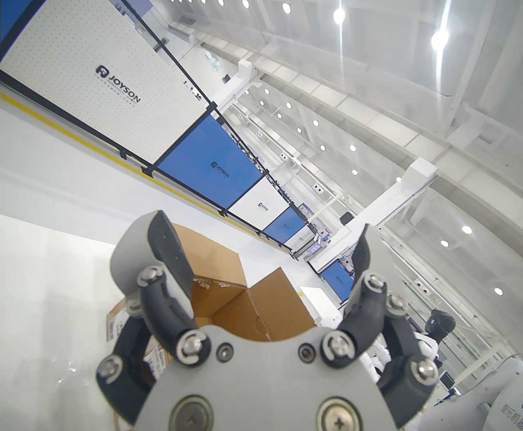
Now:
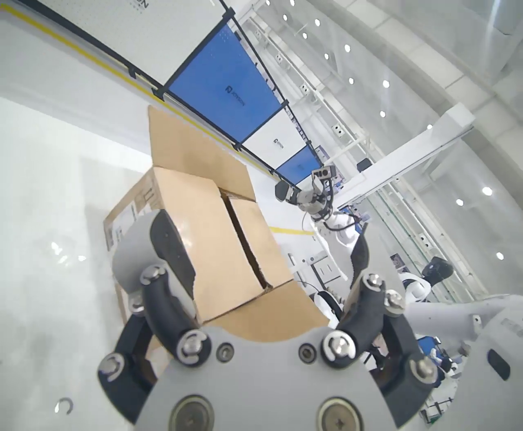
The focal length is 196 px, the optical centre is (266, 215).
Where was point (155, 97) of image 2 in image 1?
[144, 175]
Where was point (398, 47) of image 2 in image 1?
[358, 118]
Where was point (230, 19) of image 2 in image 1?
[213, 110]
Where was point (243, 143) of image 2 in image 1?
[229, 209]
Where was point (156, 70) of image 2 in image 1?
[145, 152]
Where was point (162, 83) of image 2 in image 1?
[152, 162]
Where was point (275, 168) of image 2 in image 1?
[262, 229]
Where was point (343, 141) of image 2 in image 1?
[324, 197]
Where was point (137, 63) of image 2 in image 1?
[128, 146]
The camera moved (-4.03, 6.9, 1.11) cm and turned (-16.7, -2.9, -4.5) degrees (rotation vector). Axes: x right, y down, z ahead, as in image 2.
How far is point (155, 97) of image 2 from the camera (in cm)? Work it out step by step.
Same point in image 1: (144, 175)
Lens distortion: too large to triangulate
Estimated depth ≈ 204.9 cm
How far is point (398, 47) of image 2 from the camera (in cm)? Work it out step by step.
Same point in image 1: (358, 118)
Lens distortion: too large to triangulate
Estimated depth ≈ 412.3 cm
